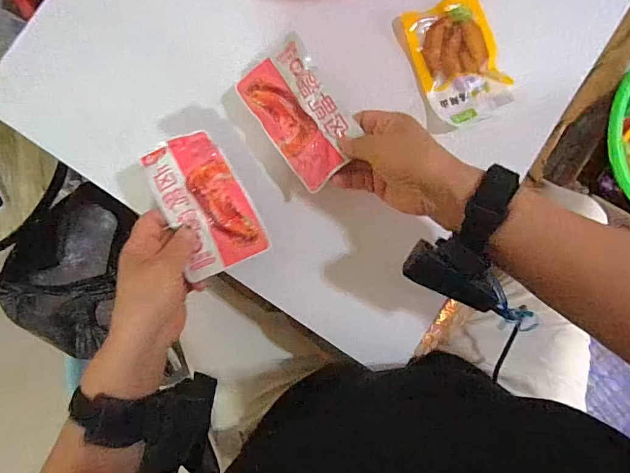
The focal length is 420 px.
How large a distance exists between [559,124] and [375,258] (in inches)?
9.13

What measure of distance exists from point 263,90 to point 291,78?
3.2 cm

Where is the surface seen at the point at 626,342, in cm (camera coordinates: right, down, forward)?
(20.6, 7.0, 29.2)

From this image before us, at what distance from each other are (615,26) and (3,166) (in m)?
0.766

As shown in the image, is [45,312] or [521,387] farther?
[45,312]

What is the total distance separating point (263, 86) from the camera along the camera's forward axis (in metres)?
0.409

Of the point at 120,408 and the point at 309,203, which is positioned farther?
the point at 309,203

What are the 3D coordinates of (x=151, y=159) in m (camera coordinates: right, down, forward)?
(-0.154, -0.072, 0.383)

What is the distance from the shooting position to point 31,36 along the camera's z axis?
0.454 m

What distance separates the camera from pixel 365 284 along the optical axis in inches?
16.77

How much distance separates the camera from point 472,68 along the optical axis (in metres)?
0.435

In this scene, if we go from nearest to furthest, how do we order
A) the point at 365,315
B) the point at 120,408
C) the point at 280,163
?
1. the point at 120,408
2. the point at 280,163
3. the point at 365,315

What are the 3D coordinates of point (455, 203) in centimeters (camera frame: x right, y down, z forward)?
(10.5, -2.4, 32.3)

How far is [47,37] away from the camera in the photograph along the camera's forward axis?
17.92 inches

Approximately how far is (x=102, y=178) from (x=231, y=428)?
30.6 centimetres

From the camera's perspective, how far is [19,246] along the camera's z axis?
1.907ft

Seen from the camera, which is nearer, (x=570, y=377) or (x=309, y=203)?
(x=309, y=203)

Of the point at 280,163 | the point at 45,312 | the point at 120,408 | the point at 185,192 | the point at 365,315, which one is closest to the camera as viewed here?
the point at 120,408

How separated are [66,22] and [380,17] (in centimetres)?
34.9

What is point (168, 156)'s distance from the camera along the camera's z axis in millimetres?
381

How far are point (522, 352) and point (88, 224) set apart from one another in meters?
0.619

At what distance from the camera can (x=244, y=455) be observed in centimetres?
43.7

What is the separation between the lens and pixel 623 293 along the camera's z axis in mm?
280
